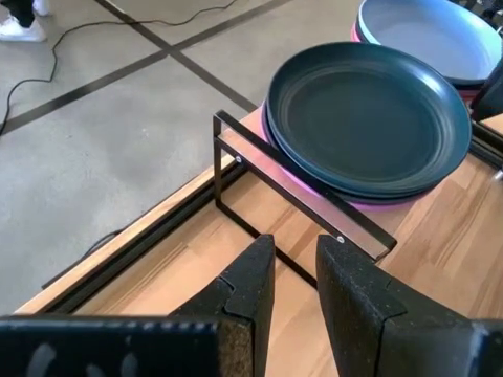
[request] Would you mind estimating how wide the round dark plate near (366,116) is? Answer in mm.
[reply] about 194 millimetres
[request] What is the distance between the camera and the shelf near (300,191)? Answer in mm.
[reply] about 328 millimetres
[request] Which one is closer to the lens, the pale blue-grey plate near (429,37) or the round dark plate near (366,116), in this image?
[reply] the round dark plate
